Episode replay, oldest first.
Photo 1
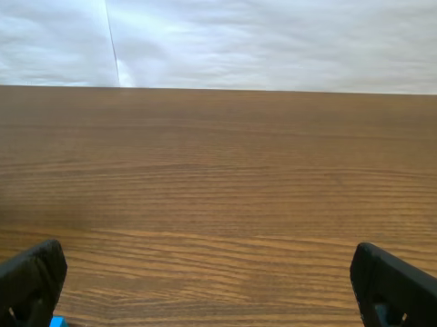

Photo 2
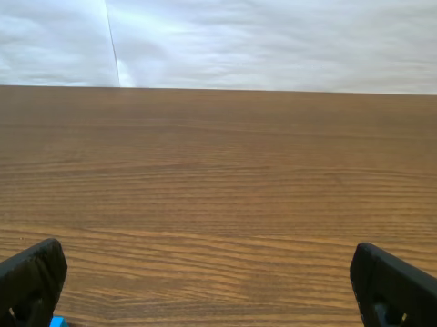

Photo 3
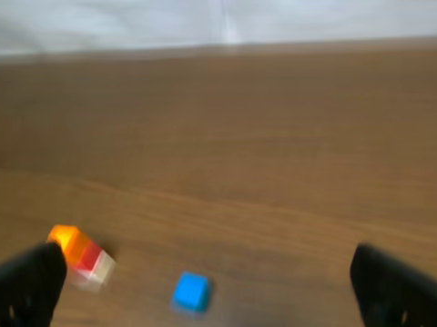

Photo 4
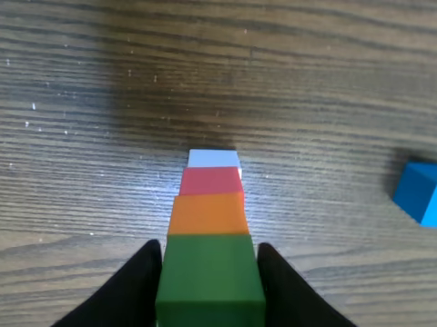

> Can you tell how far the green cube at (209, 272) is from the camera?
7.7 centimetres
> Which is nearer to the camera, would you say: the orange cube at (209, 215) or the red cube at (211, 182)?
the orange cube
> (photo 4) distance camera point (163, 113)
15.5 centimetres
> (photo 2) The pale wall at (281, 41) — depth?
56.3 centimetres
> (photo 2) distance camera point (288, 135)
47.8 centimetres
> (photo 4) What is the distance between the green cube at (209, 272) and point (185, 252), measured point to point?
1.0 centimetres
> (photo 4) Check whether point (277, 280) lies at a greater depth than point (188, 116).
no
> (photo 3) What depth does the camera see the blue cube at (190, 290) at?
27.4 centimetres
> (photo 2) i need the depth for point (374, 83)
60.7 centimetres
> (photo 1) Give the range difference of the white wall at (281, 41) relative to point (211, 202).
21.1 centimetres
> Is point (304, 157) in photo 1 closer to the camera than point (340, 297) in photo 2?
no
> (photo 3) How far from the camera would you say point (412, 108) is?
42.1 centimetres
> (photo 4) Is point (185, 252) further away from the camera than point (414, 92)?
no
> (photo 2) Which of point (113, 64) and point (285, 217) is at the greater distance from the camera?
point (113, 64)
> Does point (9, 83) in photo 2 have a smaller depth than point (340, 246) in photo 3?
no
